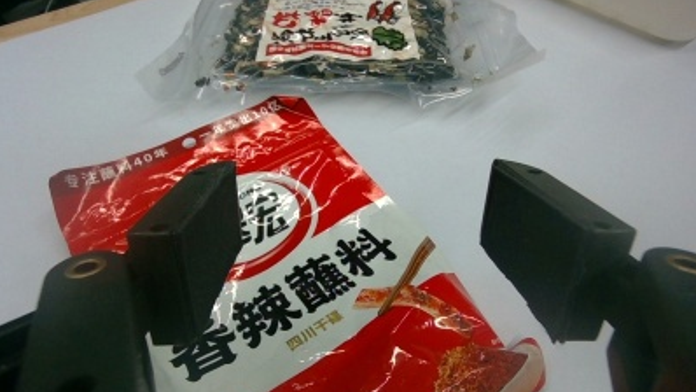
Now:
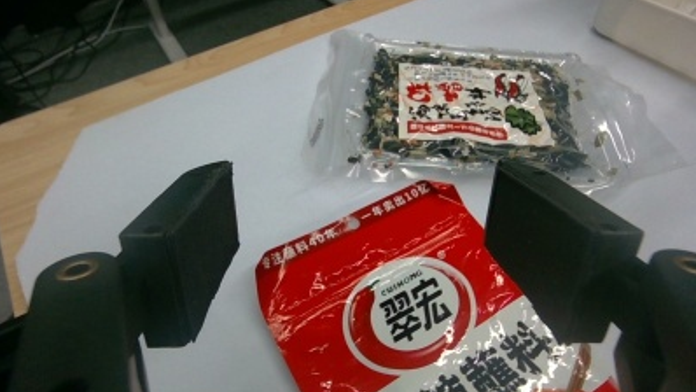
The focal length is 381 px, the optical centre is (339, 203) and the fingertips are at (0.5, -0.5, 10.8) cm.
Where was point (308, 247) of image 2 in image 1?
[132, 167]
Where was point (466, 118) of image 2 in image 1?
[330, 38]
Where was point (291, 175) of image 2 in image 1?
[136, 106]
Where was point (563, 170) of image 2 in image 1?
[424, 79]
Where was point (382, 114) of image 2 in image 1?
[242, 41]
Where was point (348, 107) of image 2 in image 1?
[207, 37]
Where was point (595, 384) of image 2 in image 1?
[425, 277]
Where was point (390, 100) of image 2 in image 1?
[253, 28]
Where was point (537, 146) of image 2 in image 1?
[400, 59]
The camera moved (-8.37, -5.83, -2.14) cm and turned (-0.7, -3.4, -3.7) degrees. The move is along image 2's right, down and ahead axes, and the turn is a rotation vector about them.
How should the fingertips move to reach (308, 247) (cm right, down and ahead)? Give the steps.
In image 1: (132, 167)
Lens distortion: small
With the camera's turn undone = (132, 167) rotated by (0.7, 3.4, 3.7) degrees = (163, 151)
Shift in x = 163 − 308 = -145 px
Pixels from centre = 163 − 339 = -176 px
Depth = (focal length × move right − pixels from centre × move ahead) ÷ shift = (381 × (-8.37) − (-176) × (-2.14)) ÷ (-145) = (-3188.97 − 376.64) ÷ (-145) = -3565.61 ÷ (-145) = 24.6 cm
Right of the camera = (x − centre x) × depth ÷ focal length = (308 − 339) × 24.6 ÷ 381 = -2.0 cm
Down from the camera = (y − centre y) × depth ÷ focal length = (247 − 203) × 24.6 ÷ 381 = 2.8 cm
Offset = (right, down, depth) − fingertips = (-2.0, 2.8, 24.6) − (0.5, -0.5, 10.8) = (-2.5, 3.3, 13.8) cm
Would the fingertips close on that exact spot? no
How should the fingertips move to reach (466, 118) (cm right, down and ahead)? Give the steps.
In image 1: (330, 38)
Lens distortion: small
With the camera's turn undone = (330, 38) rotated by (0.7, 3.4, 3.7) degrees = (364, 33)
Shift in x = 364 − 466 = -102 px
Pixels from centre = 364 − 339 = 25 px
Depth = (focal length × move right − pixels from centre × move ahead) ÷ shift = (381 × (-8.37) − 25 × (-2.14)) ÷ (-102) = (-3188.97 − (-53.5)) ÷ (-102) = -3135.47 ÷ (-102) = 30.7 cm
Right of the camera = (x − centre x) × depth ÷ focal length = (466 − 339) × 30.7 ÷ 381 = 10.2 cm
Down from the camera = (y − centre y) × depth ÷ focal length = (118 − 203) × 30.7 ÷ 381 = -6.8 cm
Offset = (right, down, depth) − fingertips = (10.2, -6.8, 30.7) − (0.5, -0.5, 10.8) = (9.7, -6.3, 19.9) cm
Would the fingertips close on that exact spot? no
